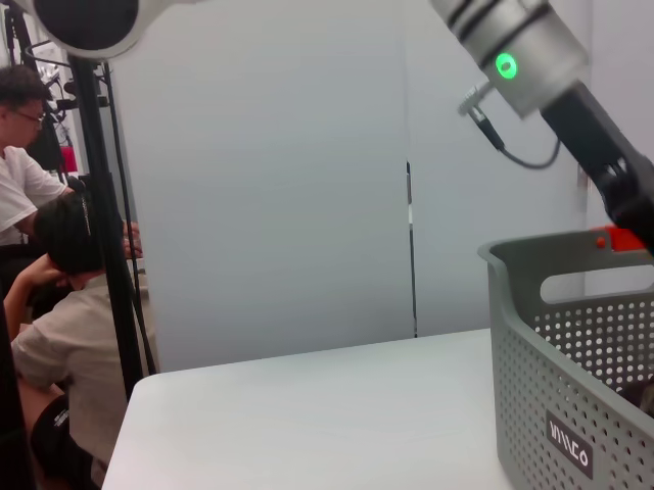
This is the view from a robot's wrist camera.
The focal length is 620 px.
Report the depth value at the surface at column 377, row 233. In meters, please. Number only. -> 0.899
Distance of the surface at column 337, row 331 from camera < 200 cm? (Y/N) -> Y
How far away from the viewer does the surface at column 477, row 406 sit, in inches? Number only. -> 25.7
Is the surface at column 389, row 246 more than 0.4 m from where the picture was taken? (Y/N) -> Y
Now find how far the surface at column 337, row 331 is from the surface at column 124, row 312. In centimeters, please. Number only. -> 42.4
